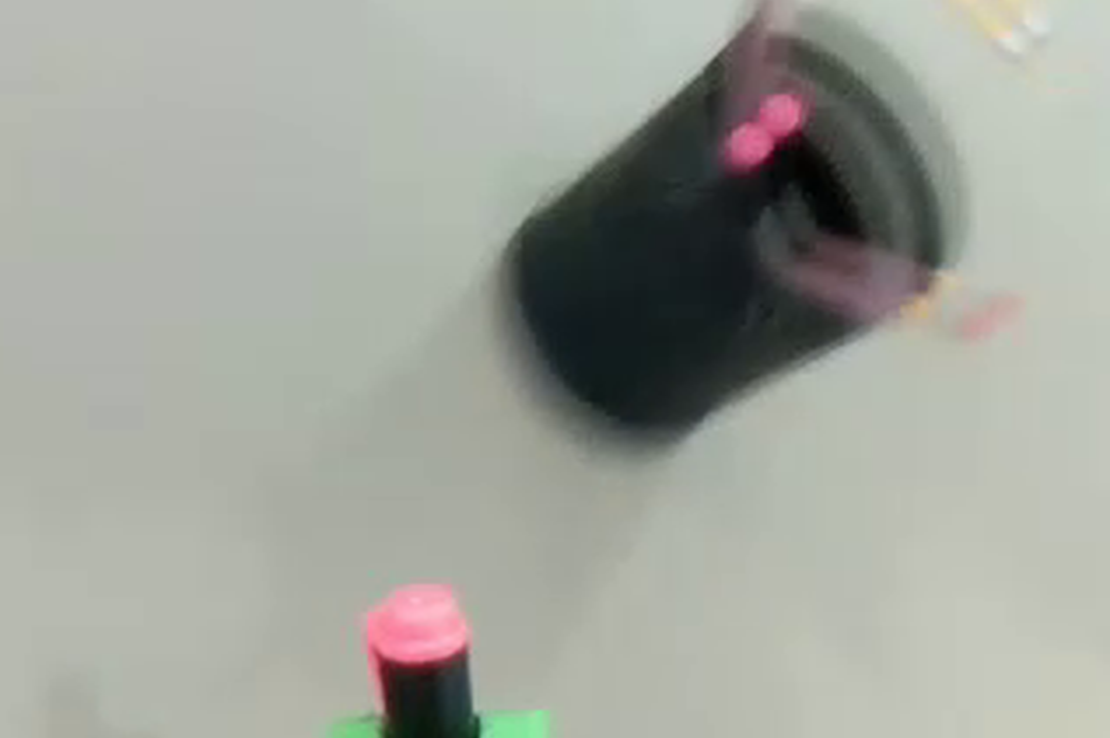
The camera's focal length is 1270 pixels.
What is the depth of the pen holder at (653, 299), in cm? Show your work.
Physical size ≈ 7.2 cm
Edge pixels: (644, 127), (831, 344)
Size in the image = √((831 − 644)² + (344 − 127)²) = 286 px
Depth = focal length × physical size / size in the image = 1270 × 7.2 / 286 = 32.0 cm
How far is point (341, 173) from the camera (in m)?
0.35
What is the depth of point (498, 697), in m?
0.33
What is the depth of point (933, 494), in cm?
43.1
